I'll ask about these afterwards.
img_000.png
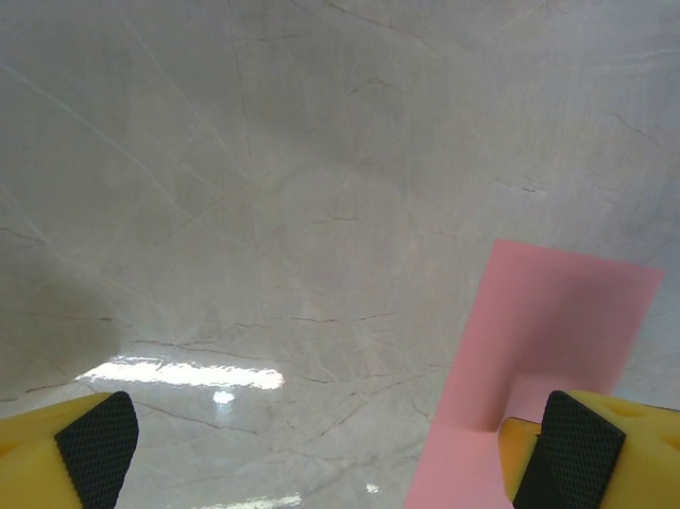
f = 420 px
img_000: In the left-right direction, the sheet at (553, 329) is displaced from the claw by 12 centimetres right.
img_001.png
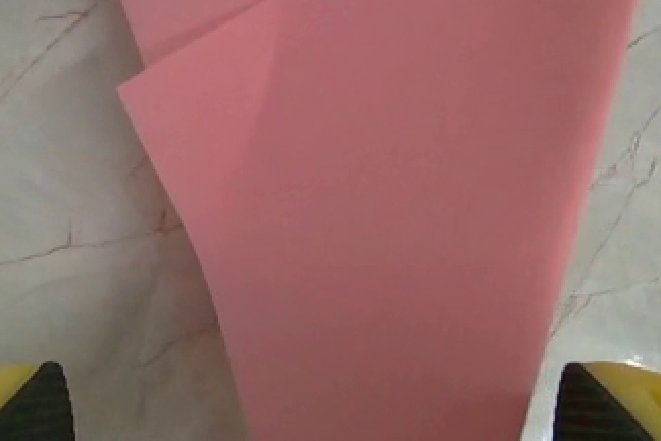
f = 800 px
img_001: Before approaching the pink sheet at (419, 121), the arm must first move 1 centimetre right and 3 centimetres up.
